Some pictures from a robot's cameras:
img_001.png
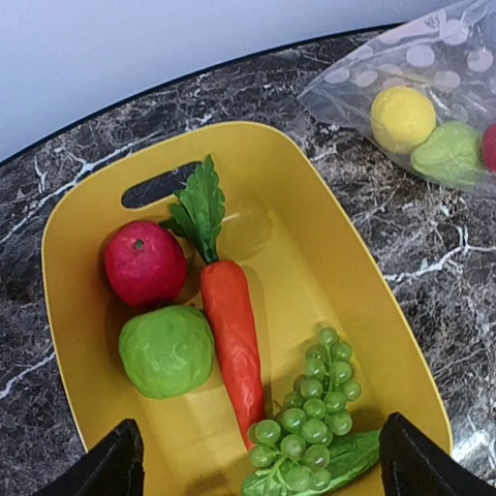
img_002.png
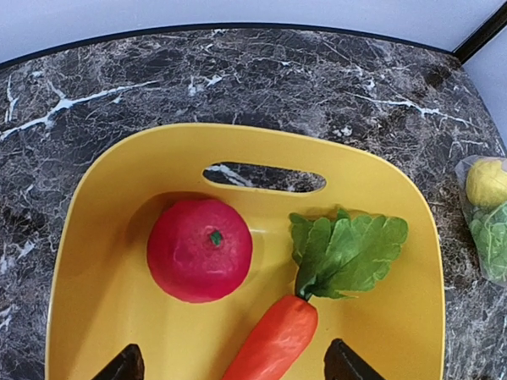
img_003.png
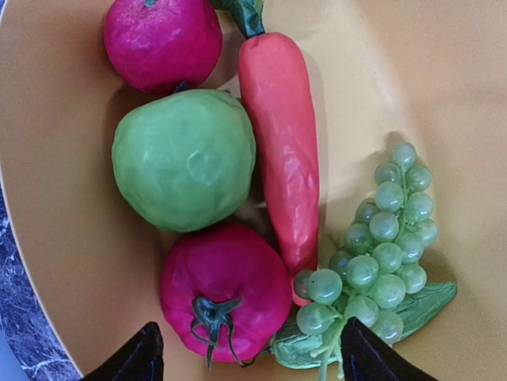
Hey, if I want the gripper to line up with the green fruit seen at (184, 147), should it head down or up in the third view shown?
up

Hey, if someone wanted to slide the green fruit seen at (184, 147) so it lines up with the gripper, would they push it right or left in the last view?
right

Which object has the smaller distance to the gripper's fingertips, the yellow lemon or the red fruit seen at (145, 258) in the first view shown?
red fruit

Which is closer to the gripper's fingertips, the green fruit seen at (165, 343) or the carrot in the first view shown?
green fruit

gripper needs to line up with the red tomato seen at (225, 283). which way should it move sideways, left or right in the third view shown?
left

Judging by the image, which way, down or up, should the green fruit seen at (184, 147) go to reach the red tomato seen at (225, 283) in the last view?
down

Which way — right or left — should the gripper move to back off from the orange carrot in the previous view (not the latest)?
left

